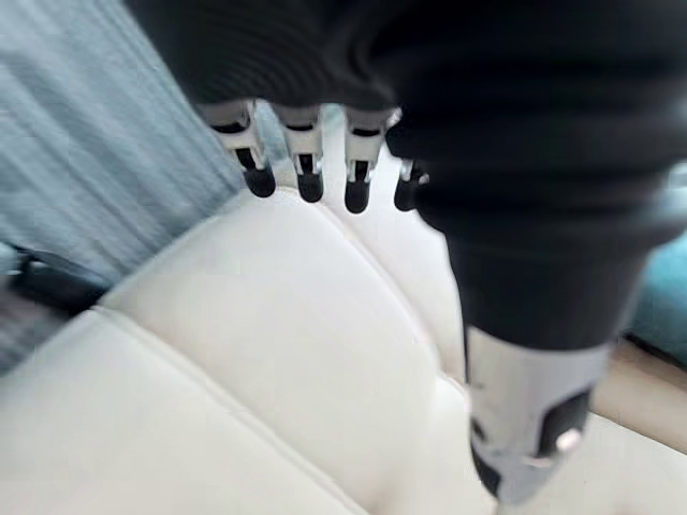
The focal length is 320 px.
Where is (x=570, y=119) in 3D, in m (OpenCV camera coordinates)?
(0.029, -0.020, 0.044)

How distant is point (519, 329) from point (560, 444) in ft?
0.138

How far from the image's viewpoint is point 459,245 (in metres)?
0.063

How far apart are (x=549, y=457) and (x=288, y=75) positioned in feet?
0.364

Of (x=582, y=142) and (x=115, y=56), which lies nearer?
(x=582, y=142)

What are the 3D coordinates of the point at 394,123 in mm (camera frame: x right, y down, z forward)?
(8, -29, 65)

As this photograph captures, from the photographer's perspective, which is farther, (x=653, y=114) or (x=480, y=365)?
(x=480, y=365)

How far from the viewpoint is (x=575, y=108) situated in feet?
0.139

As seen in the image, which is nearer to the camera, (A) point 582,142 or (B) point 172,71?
(A) point 582,142

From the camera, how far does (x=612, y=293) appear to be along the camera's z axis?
0.189 ft

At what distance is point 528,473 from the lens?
0.090 meters

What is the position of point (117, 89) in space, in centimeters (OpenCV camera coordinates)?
(-37.8, -28.6, 52.2)

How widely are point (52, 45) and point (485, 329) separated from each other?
69.9 cm

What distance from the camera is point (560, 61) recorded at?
38mm

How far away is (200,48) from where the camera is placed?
0.062 meters

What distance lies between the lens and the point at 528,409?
0.249 ft

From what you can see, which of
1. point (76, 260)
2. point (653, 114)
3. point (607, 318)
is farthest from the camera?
point (76, 260)

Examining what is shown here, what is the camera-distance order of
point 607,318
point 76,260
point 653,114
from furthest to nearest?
point 76,260, point 607,318, point 653,114

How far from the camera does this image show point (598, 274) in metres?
0.054

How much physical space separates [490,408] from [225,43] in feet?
0.322

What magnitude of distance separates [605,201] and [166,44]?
0.276ft

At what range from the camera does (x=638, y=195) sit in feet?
0.160

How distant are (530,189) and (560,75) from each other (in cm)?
1.6
